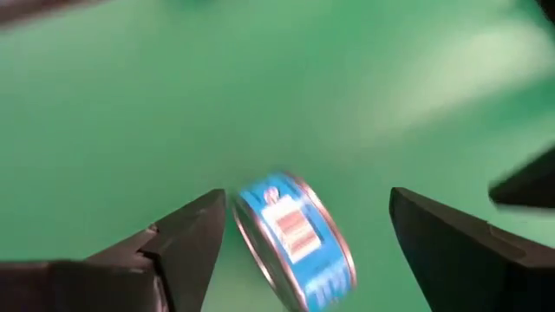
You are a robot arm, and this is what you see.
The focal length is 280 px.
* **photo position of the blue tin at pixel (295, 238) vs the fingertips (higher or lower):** lower
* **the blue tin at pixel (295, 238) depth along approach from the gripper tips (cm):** 1.6
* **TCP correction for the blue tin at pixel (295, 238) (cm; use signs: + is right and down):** [-0.2, 2.9]
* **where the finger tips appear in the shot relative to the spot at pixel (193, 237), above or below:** above
